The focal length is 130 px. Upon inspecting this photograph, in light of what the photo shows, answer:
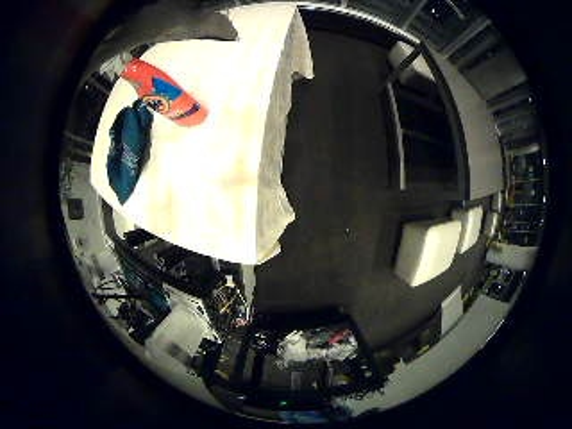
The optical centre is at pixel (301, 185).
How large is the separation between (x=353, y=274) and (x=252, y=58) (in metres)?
1.410

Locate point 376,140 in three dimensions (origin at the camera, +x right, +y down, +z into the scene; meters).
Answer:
(0.599, -0.305, 1.005)

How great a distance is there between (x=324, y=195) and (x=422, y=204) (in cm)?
99.8

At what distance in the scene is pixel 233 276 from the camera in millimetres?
560

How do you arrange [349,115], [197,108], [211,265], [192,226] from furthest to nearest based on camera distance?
1. [349,115]
2. [211,265]
3. [192,226]
4. [197,108]

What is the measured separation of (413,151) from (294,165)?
111.2 cm

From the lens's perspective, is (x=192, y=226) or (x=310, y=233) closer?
(x=192, y=226)

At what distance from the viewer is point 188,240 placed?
239 millimetres

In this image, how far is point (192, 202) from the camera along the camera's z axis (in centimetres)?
24.6

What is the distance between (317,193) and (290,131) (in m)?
0.488

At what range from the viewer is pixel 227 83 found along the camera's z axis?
26.9 centimetres

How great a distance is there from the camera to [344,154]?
974 millimetres

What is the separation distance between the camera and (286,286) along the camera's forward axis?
88.3 cm

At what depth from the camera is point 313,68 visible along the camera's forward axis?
1012 mm

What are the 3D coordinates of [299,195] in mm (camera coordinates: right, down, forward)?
(-24, 123, 930)

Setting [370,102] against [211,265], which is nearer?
[211,265]

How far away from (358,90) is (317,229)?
122.2 cm

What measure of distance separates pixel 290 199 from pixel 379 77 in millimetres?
1477

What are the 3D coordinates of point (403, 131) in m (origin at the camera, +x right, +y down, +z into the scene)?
(0.771, -0.356, 0.862)

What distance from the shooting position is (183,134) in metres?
0.253

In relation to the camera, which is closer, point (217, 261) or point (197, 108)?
point (197, 108)

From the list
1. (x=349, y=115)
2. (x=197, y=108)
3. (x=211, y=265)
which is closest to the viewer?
(x=197, y=108)

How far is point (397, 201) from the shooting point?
98.8cm
